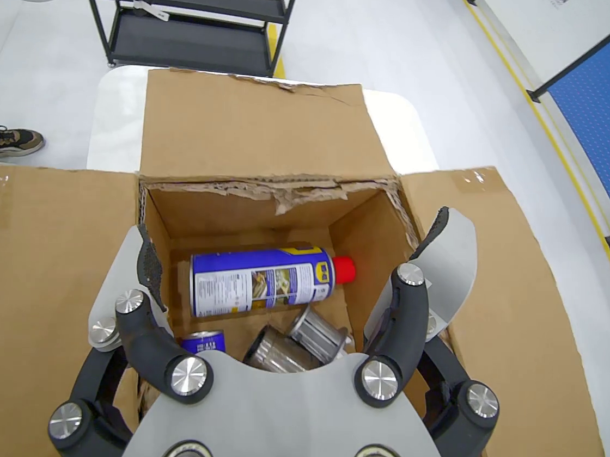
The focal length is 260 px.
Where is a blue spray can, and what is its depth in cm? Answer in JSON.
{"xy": [258, 281], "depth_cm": 27.6}
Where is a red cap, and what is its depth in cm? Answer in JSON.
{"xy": [343, 269], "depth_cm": 32.5}
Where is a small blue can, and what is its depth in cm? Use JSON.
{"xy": [202, 341], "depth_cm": 26.3}
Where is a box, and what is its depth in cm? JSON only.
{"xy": [254, 121], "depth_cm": 24.2}
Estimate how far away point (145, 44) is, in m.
1.290
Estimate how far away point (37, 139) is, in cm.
102.5
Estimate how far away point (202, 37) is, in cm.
138.3
